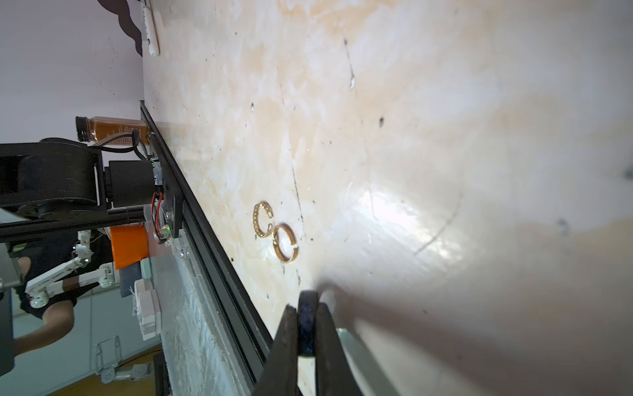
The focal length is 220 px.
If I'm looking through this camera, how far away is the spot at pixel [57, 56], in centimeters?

Roughly 43.3 centimeters from the viewpoint.

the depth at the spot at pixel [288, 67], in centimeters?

10.7 centimeters or so.

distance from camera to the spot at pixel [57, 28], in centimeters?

Looks like 41.8 centimeters.

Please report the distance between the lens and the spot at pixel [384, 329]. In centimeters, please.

Its depth is about 7.9 centimeters.

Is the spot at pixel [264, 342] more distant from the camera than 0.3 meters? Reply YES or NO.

NO

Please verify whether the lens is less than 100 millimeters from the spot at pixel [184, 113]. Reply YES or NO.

NO

